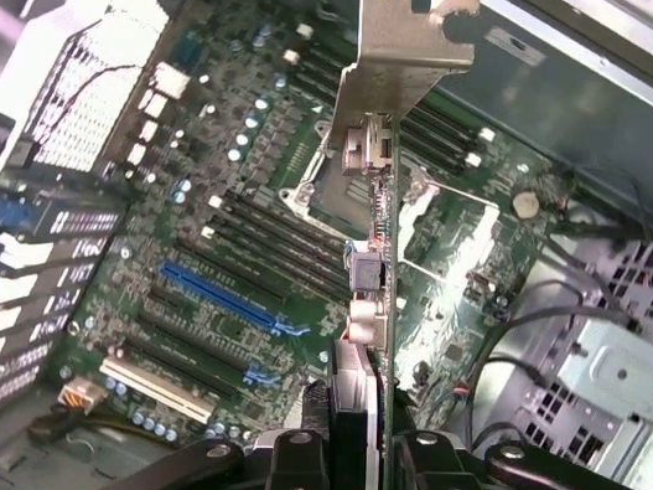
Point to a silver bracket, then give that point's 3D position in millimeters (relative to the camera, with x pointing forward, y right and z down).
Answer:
[397,55], at (95, 14, -37)

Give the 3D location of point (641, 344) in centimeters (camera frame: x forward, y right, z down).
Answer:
(29.0, 19.1, 6.0)

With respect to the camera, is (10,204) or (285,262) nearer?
(10,204)

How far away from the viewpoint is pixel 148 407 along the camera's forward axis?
362 mm

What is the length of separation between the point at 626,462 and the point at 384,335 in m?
0.26

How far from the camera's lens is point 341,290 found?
14.20 inches

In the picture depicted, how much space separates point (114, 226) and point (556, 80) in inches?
11.60

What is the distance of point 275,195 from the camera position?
1.175 feet

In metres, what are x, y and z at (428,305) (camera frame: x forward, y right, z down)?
(0.365, 0.076, 0.046)

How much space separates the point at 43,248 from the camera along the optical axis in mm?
270

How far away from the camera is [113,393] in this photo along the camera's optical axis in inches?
14.25

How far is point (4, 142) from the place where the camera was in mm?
205

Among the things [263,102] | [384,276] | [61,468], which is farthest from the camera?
[263,102]

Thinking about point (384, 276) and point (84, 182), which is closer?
point (384, 276)

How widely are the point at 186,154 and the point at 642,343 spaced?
12.56 inches

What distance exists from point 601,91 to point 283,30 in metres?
0.22

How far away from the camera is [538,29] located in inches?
8.35

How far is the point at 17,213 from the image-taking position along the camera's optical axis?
0.24 m
